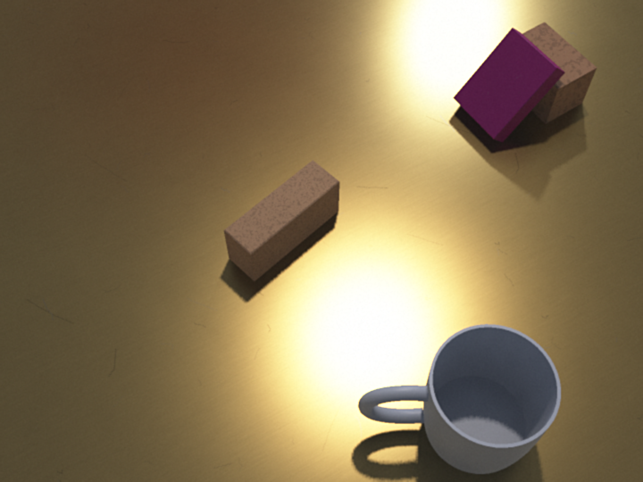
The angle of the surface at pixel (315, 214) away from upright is 0 deg.
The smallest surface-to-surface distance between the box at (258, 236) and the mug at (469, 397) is 5.0 in.
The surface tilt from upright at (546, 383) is 1 deg.
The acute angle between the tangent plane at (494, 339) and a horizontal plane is 89 deg.
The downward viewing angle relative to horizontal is 58 deg.
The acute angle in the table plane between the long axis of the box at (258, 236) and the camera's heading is 45 deg.
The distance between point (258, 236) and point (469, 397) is 7.1 in.
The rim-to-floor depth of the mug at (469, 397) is 2.6 in.
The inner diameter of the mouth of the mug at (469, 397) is 2.9 in.
